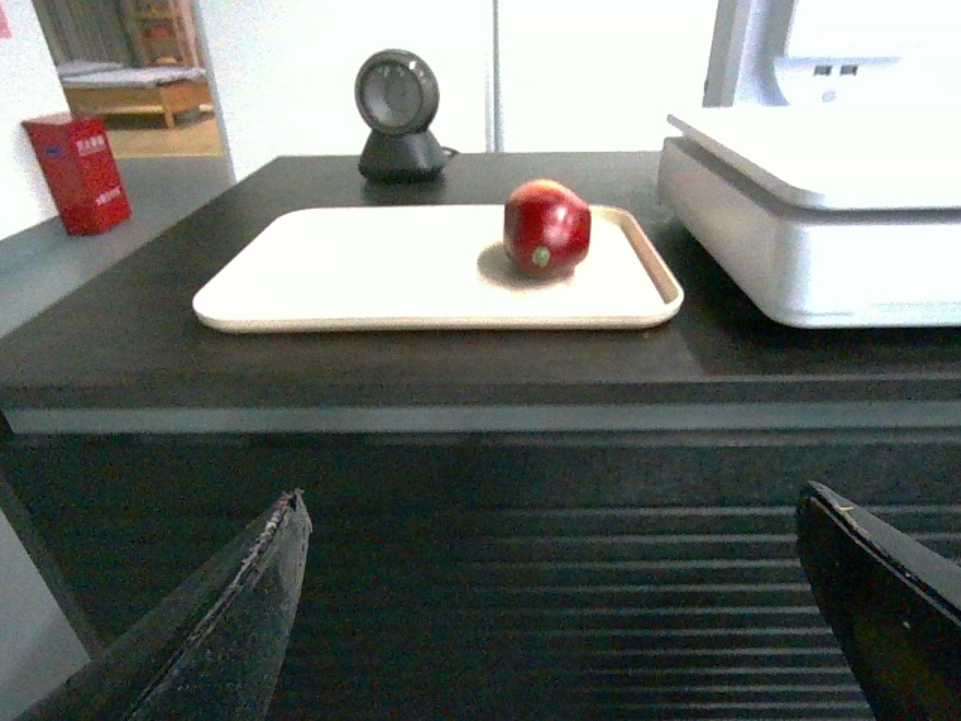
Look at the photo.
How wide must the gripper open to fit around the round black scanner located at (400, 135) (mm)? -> approx. 84 mm
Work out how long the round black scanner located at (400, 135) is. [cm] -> approx. 13.4 cm
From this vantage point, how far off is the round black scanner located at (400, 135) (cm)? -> approx. 67.8 cm
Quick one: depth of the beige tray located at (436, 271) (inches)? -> approx. 17.5 in
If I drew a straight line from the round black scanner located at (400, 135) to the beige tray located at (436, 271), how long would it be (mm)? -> approx. 309 mm
